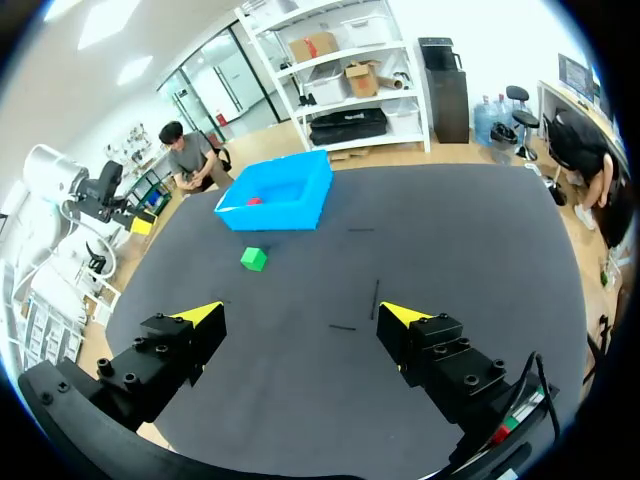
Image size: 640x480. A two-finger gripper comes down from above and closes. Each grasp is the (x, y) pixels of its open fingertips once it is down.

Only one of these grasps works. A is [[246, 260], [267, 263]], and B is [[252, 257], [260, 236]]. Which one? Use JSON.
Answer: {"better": "A", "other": "finger_hits_object"}

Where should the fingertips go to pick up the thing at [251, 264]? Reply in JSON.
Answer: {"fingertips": [[255, 274], [264, 250]]}

